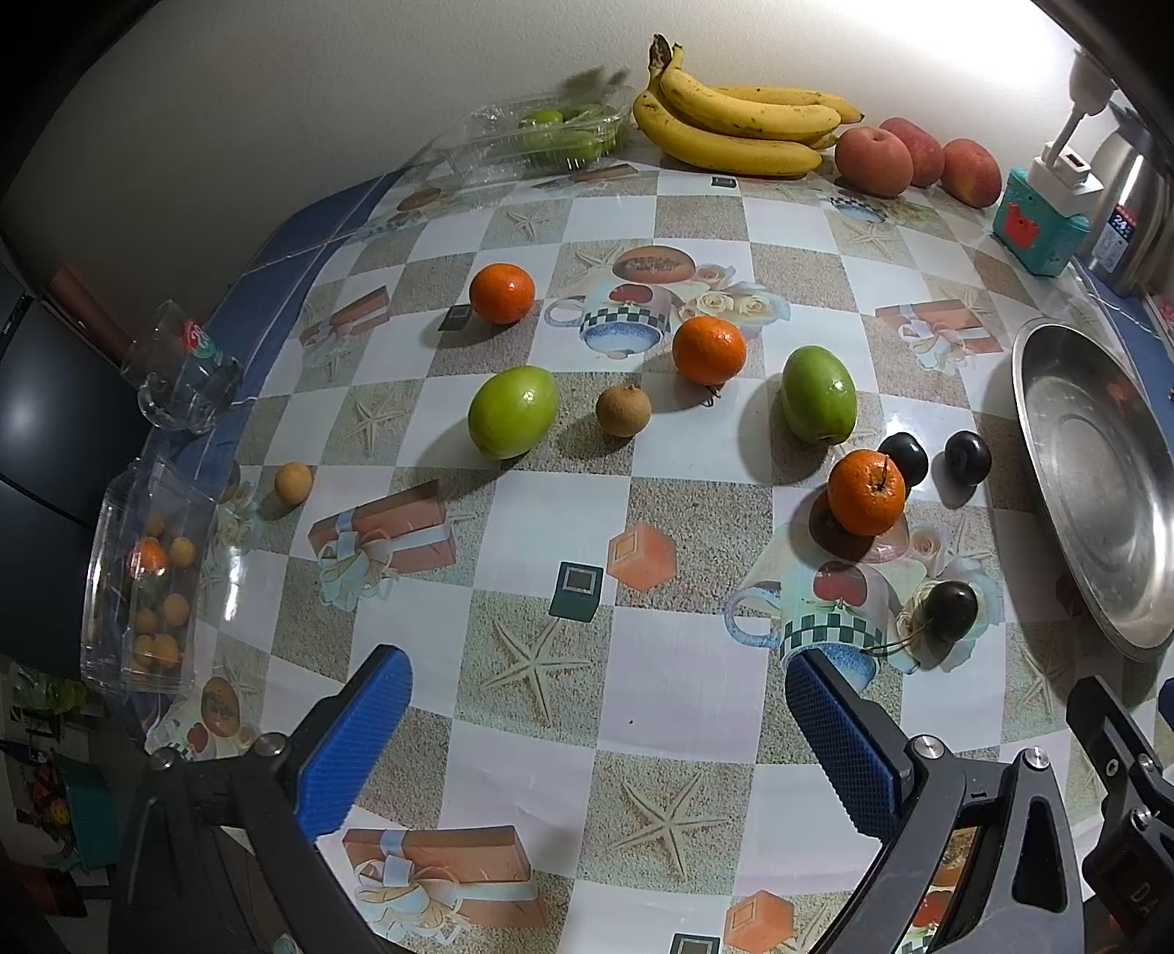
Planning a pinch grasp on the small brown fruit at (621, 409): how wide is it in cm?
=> 2.5 centimetres
